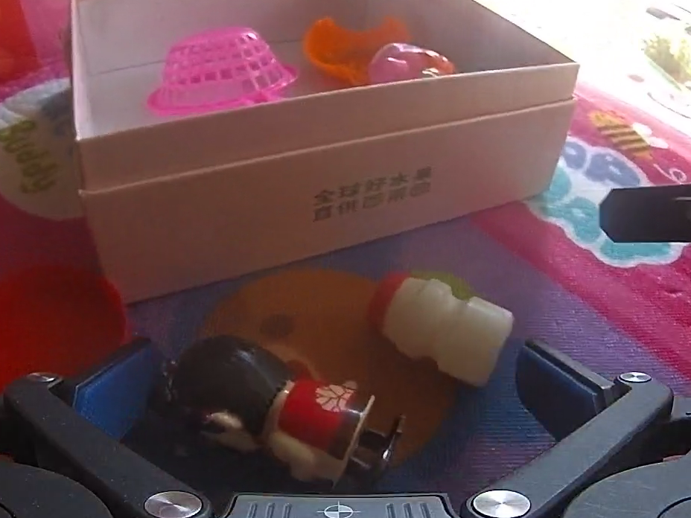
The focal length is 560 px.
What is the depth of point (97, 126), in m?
0.28
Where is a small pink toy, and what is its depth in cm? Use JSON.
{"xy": [409, 60], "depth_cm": 24.3}
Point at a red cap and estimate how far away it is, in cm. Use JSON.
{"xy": [386, 299], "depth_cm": 18.0}
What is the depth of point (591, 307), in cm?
20.3
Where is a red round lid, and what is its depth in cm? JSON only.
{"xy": [36, 327], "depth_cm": 16.7}
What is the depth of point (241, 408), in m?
0.13
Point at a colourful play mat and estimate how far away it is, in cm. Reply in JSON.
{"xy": [669, 304], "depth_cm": 20.4}
